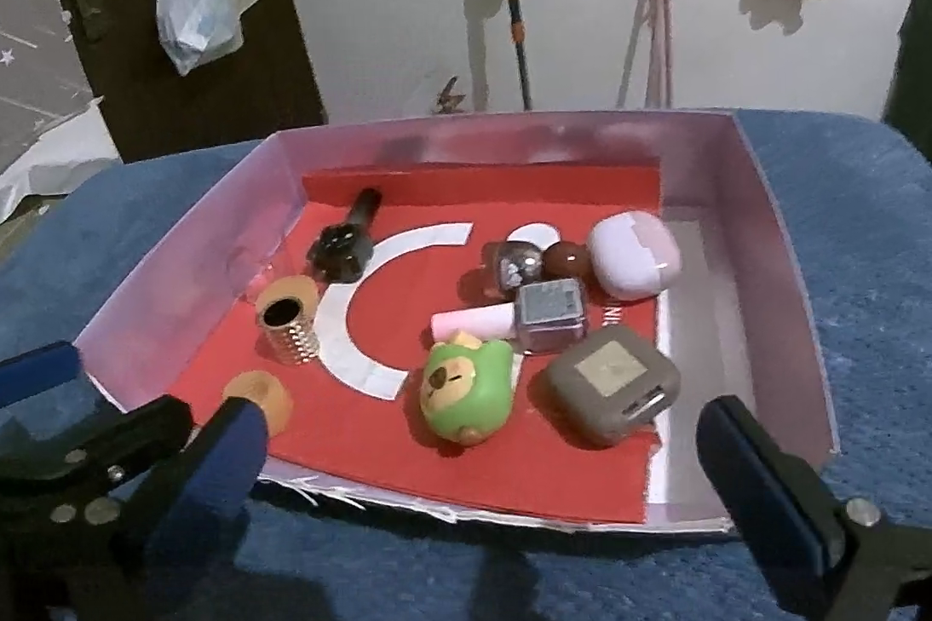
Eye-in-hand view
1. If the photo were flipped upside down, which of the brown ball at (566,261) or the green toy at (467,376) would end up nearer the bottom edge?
the brown ball
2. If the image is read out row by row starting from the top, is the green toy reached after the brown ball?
yes
